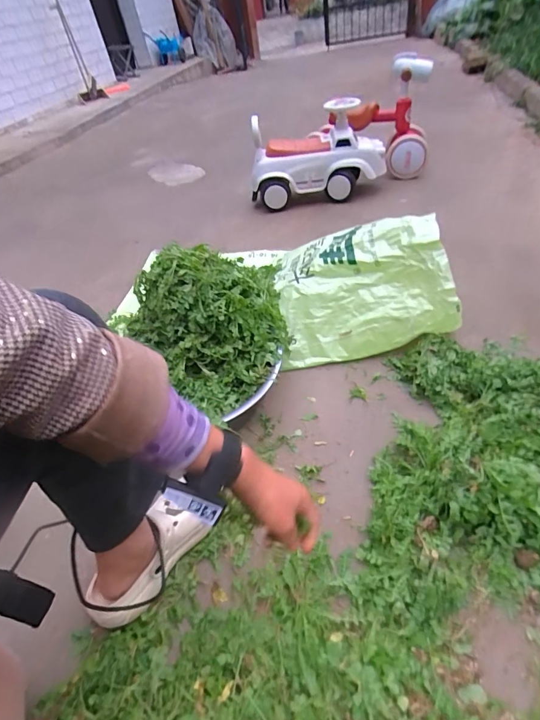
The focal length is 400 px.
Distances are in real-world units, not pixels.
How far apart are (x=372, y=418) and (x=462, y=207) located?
39.77 inches

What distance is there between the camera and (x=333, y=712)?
0.473 meters

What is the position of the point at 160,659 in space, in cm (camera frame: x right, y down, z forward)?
(-14.7, 40.1, 53.6)

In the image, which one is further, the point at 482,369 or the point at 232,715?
the point at 482,369

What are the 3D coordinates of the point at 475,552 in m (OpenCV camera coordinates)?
(0.305, 0.285, 0.584)

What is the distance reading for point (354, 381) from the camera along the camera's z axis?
2.906 feet

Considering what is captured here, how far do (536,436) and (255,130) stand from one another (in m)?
1.407

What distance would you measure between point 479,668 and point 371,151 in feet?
5.520

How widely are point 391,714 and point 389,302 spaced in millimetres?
689

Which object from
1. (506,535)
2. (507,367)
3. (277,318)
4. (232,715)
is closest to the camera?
(232,715)

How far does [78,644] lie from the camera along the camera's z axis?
1.934ft

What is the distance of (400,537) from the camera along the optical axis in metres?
0.578

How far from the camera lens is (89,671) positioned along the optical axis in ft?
1.722

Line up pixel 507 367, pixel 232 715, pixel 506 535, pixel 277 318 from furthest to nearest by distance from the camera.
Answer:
1. pixel 277 318
2. pixel 507 367
3. pixel 506 535
4. pixel 232 715

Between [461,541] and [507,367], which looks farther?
[507,367]

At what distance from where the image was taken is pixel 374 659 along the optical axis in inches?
19.80

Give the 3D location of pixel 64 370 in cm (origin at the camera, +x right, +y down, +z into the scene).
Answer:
(-15.5, 0.8, 30.2)

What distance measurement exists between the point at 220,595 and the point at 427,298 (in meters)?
0.674

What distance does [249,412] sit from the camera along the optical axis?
0.857 m

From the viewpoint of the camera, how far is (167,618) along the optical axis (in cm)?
58.2

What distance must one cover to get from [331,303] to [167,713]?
0.748 meters

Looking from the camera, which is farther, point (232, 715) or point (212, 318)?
point (212, 318)

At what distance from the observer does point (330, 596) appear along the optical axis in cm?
57.3
